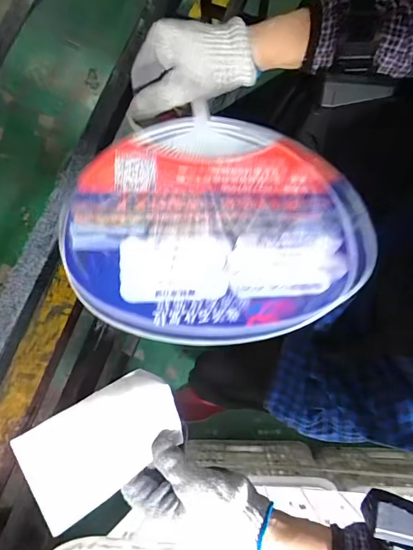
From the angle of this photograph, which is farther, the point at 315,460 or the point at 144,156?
the point at 315,460

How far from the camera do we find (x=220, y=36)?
0.34 meters

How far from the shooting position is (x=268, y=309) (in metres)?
0.29

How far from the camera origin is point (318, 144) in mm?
475

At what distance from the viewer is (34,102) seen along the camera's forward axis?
142.9 cm

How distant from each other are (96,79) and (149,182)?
1345 mm

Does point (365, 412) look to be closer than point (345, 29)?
No

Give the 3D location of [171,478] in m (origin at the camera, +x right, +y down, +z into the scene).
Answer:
(-0.031, 0.181, 0.341)

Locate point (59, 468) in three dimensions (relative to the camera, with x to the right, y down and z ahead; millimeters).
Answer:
(-123, 162, 322)

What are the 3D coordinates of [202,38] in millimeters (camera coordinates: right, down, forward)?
(-3, -209, 339)

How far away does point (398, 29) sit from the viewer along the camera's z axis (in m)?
0.33

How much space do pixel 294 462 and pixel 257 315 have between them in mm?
752

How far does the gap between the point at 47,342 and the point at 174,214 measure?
102.3 centimetres

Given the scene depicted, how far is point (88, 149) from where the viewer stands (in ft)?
1.47

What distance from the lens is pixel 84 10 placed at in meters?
1.63

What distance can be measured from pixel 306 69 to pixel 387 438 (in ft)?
1.55

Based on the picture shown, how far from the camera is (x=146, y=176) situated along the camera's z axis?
12.50 inches

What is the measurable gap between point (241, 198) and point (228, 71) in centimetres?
12.3

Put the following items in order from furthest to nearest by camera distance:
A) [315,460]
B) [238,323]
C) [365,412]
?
[315,460] → [365,412] → [238,323]

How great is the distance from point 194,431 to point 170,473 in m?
0.80

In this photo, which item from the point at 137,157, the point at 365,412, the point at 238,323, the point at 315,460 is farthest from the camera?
the point at 315,460

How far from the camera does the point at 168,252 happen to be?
292mm

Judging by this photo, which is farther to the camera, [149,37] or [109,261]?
[149,37]
